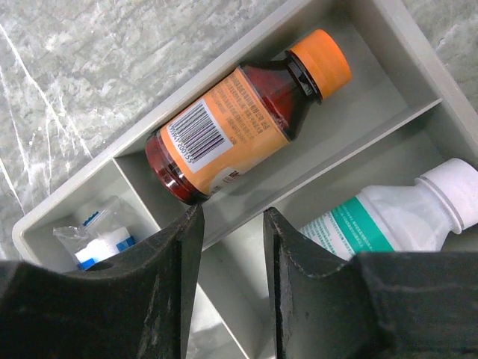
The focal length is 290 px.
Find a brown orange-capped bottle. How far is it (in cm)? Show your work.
Pixel: (251, 114)
Endpoints: (158, 177), (340, 51)
Apparent span = √((340 − 158)² + (177 − 51)²) = 221 px
Real span ≈ 9.8 cm
Distance = focal length × real span ÷ apparent span = 290 × 9.8 ÷ 221 = 12.9 cm
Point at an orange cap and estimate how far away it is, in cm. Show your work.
Pixel: (317, 51)
Endpoints: (307, 37), (340, 87)
Apparent span = √((340 − 307)² + (87 − 37)²) = 60 px
Real span ≈ 2.7 cm
Distance = focal length × real span ÷ apparent span = 290 × 2.7 ÷ 60 = 13.1 cm
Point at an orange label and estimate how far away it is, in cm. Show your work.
Pixel: (226, 132)
Endpoints: (177, 164), (263, 104)
Apparent span = √((263 − 177)² + (164 − 104)²) = 105 px
Real span ≈ 4.7 cm
Distance = focal length × real span ÷ apparent span = 290 × 4.7 ÷ 105 = 13.0 cm
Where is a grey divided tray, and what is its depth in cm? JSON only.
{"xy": [402, 119], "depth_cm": 13.6}
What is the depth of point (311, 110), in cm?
16.1
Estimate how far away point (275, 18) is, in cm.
13.5
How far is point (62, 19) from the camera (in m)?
0.19
